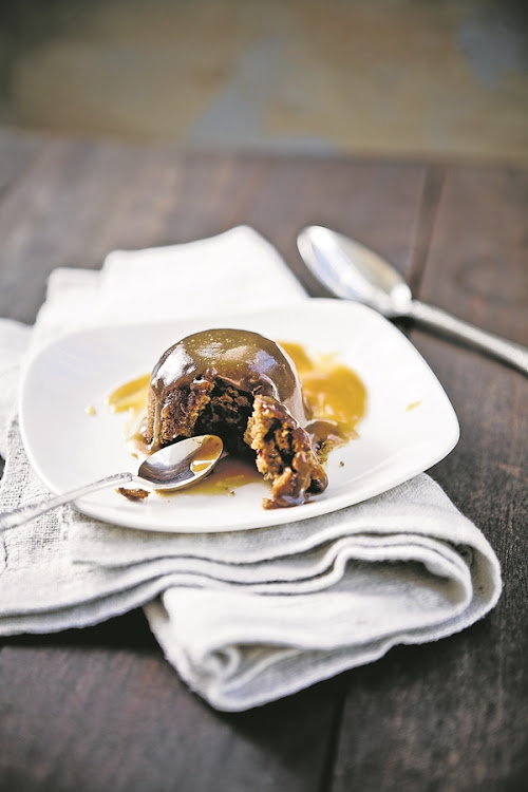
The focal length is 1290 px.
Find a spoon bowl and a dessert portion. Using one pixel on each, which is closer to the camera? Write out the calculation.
Spoon bowl: at (354, 270), depth ≈ 64.4 cm
Dessert portion: at (238, 408), depth ≈ 51.6 cm
Depths: 51.6 < 64.4
Closer to the camera: dessert portion
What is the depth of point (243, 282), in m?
0.633
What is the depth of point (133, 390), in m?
0.551
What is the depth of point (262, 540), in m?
0.459
